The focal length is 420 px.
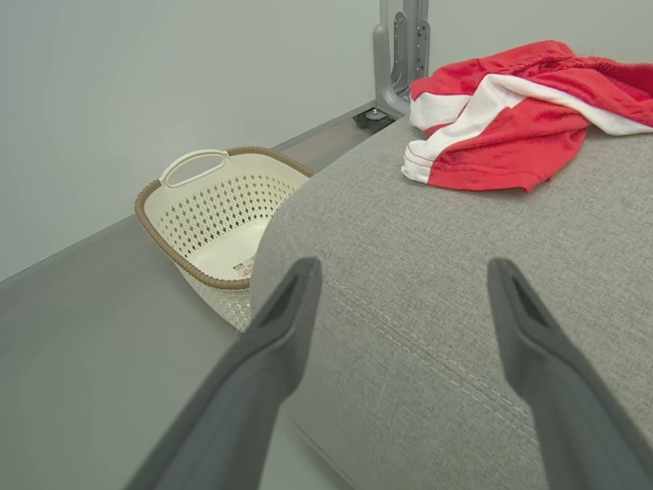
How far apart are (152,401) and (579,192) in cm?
46.6

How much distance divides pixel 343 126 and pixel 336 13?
0.697 ft

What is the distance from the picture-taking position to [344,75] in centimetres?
81.5

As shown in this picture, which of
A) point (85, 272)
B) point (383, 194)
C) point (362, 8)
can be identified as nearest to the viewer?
point (383, 194)

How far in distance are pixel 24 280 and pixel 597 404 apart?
0.736 metres

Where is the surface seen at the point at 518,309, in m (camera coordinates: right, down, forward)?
(0.041, 0.014, 0.084)

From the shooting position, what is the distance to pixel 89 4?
52.6cm

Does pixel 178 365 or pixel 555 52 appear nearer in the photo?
pixel 555 52

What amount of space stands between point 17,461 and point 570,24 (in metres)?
0.965

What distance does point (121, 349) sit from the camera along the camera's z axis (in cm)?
53.6

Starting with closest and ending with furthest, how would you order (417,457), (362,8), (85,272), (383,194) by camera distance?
(417,457) < (383,194) < (85,272) < (362,8)

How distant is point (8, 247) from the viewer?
59.7 cm

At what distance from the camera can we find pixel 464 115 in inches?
10.85

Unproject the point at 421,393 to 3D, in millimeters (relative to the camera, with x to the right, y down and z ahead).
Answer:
(48, 76, 207)

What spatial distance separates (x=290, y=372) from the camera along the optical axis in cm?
8.9

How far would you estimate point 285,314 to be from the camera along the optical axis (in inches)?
3.57

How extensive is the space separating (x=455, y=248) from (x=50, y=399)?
0.486m

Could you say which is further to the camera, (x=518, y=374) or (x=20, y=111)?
(x=20, y=111)

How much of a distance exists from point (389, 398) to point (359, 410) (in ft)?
0.090

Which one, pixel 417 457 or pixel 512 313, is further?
pixel 417 457

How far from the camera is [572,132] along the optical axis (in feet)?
0.873

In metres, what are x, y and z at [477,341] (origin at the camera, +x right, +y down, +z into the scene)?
(0.073, 0.048, 0.195)

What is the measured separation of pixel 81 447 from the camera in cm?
44.9
